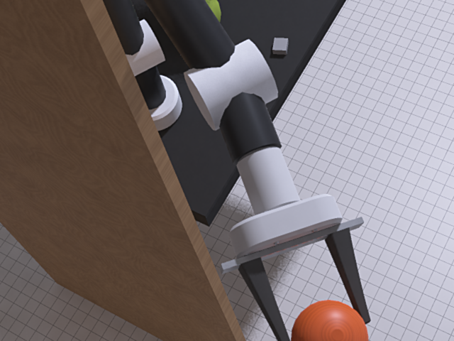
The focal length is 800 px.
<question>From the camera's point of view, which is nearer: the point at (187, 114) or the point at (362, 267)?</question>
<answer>The point at (187, 114)</answer>
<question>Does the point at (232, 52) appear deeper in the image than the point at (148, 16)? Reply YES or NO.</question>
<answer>NO</answer>
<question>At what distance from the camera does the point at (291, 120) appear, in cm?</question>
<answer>Roughly 204.6 cm</answer>
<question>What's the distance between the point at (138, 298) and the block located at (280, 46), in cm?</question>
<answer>Roughly 61.7 cm</answer>
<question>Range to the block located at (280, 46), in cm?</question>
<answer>Roughly 115.9 cm</answer>
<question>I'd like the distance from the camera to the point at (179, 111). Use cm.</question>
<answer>Roughly 113.0 cm</answer>
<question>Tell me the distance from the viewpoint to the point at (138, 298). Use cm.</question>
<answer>Roughly 153.3 cm</answer>
